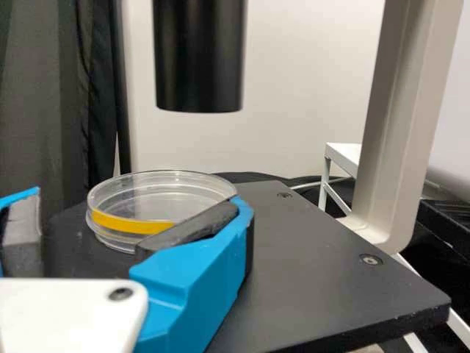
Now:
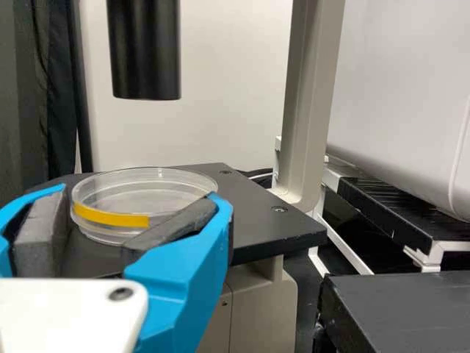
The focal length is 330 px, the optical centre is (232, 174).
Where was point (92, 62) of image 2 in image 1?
[133, 63]
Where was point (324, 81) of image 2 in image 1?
[432, 85]
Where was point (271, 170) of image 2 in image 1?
[319, 178]
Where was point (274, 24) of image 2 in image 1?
[325, 19]
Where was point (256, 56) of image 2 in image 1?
[305, 54]
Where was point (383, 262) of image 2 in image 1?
[464, 300]
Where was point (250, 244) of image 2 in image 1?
[346, 329]
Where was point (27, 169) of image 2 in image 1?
[68, 171]
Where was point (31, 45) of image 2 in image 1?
[73, 46]
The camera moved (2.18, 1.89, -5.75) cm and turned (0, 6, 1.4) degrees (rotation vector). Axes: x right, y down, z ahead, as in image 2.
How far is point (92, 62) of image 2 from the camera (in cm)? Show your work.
Match in image 1: (133, 63)
Lens distortion: small
With the camera's turn undone = (133, 63) rotated by (0, -6, -1.4) degrees = (91, 62)
Shift in x = 91 - 92 = -1 px, too small to triangulate
Depth ≈ 88.0 cm
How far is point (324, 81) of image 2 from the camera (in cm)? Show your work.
Match in image 1: (432, 85)
Lens distortion: small
With the camera's turn undone = (432, 85) rotated by (0, -6, -1.4) degrees = (385, 86)
Shift in x = 385 - 324 = 61 px
Pixels from centre = 385 - 232 = 153 px
Depth = (focal length * move right - pixels from centre * move ahead) / shift = (330 * 2.18 - 153 * (-5.75)) / 61 = (719.4 - (-879.75)) / 61 = 1599.15 / 61 = 26.2 cm
